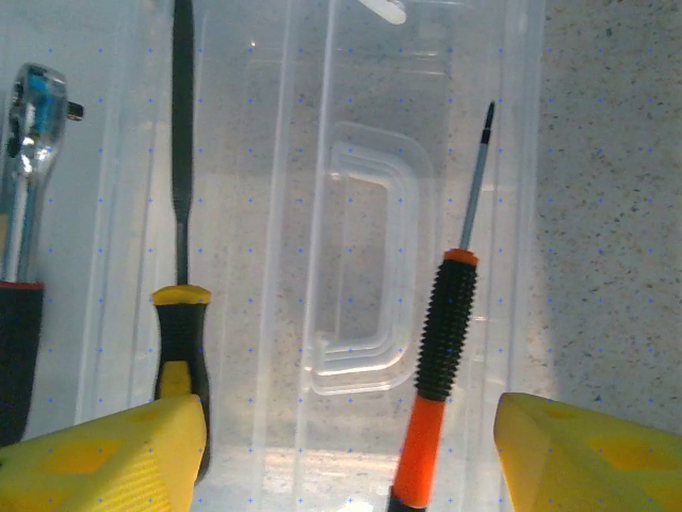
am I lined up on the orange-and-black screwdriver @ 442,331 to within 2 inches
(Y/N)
Y
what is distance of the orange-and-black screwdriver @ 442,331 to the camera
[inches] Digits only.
5.0
